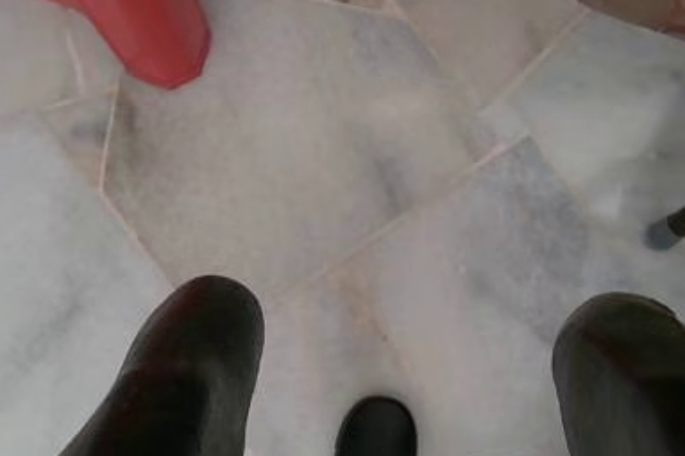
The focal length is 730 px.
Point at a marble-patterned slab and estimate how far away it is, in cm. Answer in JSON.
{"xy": [322, 122], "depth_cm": 65.9}
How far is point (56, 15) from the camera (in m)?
0.65
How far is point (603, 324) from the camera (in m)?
0.10
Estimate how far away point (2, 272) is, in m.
0.65
